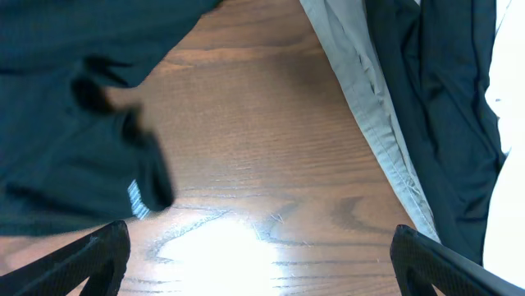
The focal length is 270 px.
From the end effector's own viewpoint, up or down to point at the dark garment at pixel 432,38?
up
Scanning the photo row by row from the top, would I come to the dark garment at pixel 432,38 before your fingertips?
yes
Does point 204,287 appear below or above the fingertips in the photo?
below
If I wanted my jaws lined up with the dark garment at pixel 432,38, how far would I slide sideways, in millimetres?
right 196 millimetres
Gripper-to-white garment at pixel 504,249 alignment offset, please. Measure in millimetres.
right 247 millimetres; down 135 millimetres
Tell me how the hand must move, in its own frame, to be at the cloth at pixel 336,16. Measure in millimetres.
right 91 millimetres; up 82 millimetres; forward 285 millimetres
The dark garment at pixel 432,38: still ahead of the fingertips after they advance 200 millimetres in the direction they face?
yes
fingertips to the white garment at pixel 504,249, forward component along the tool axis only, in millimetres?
about 131 millimetres
